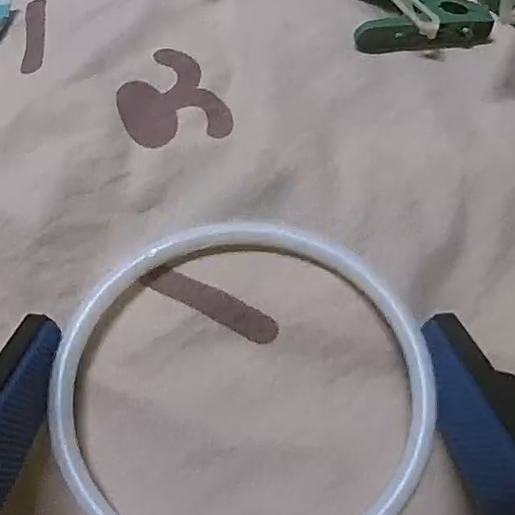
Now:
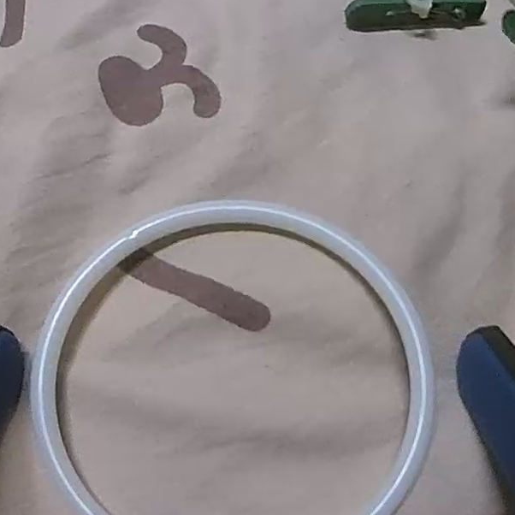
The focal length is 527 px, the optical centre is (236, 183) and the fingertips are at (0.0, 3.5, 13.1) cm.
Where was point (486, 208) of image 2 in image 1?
[487, 228]
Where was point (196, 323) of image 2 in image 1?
[208, 335]
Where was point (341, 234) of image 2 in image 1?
[345, 253]
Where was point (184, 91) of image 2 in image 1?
[198, 114]
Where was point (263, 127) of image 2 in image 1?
[274, 147]
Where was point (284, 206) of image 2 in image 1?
[292, 227]
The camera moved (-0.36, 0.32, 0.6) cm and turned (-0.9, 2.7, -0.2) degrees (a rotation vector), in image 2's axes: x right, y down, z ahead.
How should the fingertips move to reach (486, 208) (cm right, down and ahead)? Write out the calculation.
Same point in image 1: (487, 228)
Lens distortion: large, but it has little effect on this depth
With the camera's turn undone = (487, 228) rotated by (0.9, -2.7, 0.2) degrees = (457, 220)
Shift in x = 457 - 486 = -29 px
Pixels from centre = 457 - 236 = 221 px
Depth = (focal length · move right - pixels from centre · move ahead) / shift = (527 · (-0.36) - 221 · 0.6) / (-29) = (-189.72 - 132.6) / (-29) = -322.32 / (-29) = 11.1 cm
Right of the camera ≈ 5.7 cm
Down from the camera ≈ 0.6 cm
Offset = (right, down, depth) - fingertips = (5.7, 0.6, 11.1) - (0.0, 3.5, 13.1) = (5.7, -2.9, -2.0) cm
Would the fingertips close on that exact spot? no
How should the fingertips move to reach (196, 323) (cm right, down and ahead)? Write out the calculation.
Same point in image 1: (208, 335)
Lens distortion: too large to triangulate
Depth by eye ≈ 10.3 cm
Right of the camera = (x - centre x) · depth / focal length = (196 - 236) · 10.3 / 527 = -0.8 cm
Down from the camera = (y - centre y) · depth / focal length = (323 - 183) · 10.3 / 527 = 2.7 cm
Offset = (right, down, depth) - fingertips = (-0.8, 2.7, 10.3) - (0.0, 3.5, 13.1) = (-0.8, -0.8, -2.8) cm
Would the fingertips close on that exact spot? maybe
